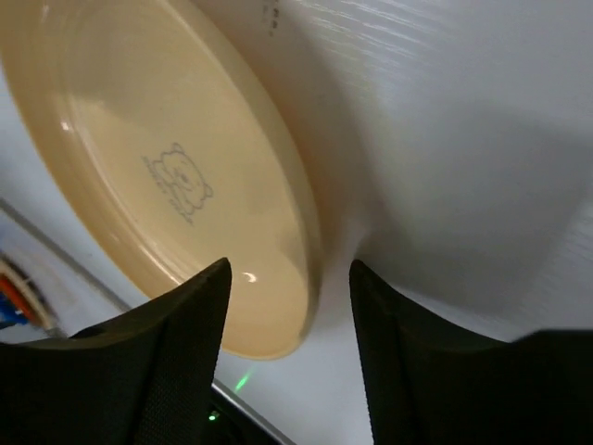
Input: Between the tan plate located at x=175, y=167 and the counter located at x=445, y=139, what's closest to the camera?
Output: counter
Input: Between the point at x=440, y=152 and the point at x=93, y=100, what's closest to the camera?
Output: point at x=440, y=152
Input: Between the point at x=35, y=143 and the point at x=361, y=136, what's closest to the camera?
Output: point at x=361, y=136
Input: Between the point at x=265, y=93 and the point at x=469, y=362, what's closest to the camera?
Output: point at x=469, y=362
Input: How far into the scene is the point at x=227, y=209, counting from the camera (centimetres)? Roughly is fine.
Output: 17
Input: How far from the counter located at x=445, y=139 is the tan plate located at x=175, y=167 (centimetres)? Roughly is fine.
Output: 12
Input: Find the distance between the point at x=361, y=136 and the point at x=93, y=100. Give it in centimetres. Roughly is fine.
Output: 15
Input: Could you tell me how far apart the point at x=469, y=362 and the point at x=35, y=143 really are (centimetres)? Roughly is fine.
Output: 25
